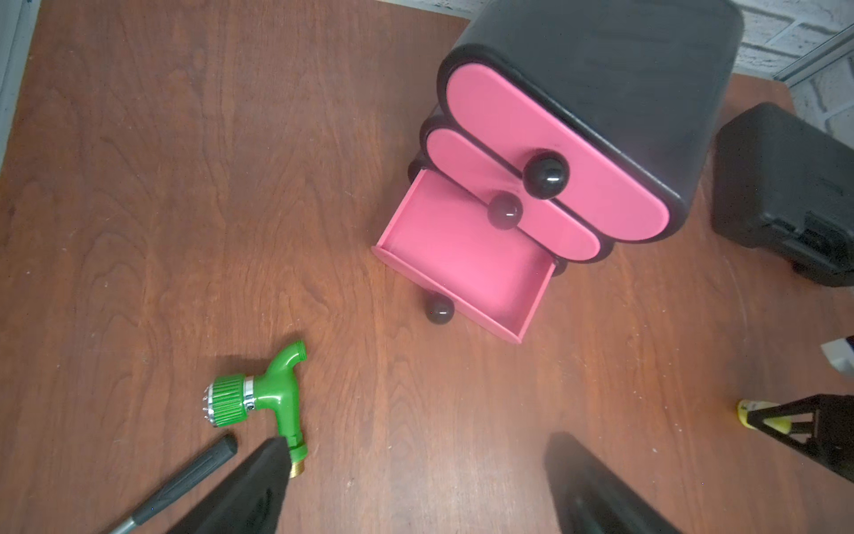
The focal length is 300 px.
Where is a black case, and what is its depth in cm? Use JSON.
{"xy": [624, 65], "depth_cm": 20.1}
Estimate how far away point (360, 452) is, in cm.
28.8
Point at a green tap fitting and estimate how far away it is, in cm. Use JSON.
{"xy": [238, 394], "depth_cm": 24.7}
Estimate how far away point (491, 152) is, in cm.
23.6
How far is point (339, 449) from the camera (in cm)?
28.5
